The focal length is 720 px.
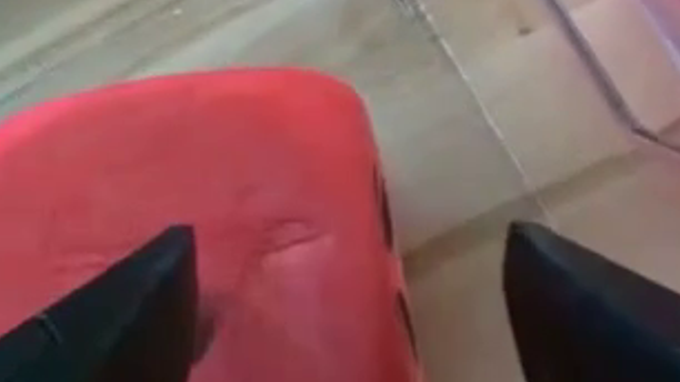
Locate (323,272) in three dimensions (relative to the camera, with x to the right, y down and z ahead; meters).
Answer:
(-0.003, 0.012, 0.113)

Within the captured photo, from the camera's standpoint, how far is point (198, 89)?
0.12m

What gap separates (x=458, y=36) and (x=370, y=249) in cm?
9.9

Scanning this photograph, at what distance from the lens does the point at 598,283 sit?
8.7 centimetres

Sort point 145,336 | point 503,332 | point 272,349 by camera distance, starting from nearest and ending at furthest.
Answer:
point 145,336, point 272,349, point 503,332

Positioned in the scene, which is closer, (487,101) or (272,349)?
(272,349)

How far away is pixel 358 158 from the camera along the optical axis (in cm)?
11.8

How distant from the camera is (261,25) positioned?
20.1 cm

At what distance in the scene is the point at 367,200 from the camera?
0.12 m

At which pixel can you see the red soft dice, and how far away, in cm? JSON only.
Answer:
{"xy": [218, 254], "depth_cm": 11.5}

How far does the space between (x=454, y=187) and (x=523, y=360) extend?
0.09 metres

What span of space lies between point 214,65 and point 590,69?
102 millimetres

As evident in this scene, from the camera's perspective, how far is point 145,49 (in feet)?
0.67

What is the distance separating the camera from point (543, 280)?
0.311 ft

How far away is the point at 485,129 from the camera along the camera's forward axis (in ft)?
0.63

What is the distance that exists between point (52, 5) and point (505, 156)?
0.459 ft

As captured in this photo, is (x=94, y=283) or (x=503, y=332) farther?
(x=503, y=332)

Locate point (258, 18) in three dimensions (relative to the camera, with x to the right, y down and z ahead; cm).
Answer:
(-2.3, -4.9, 20.2)
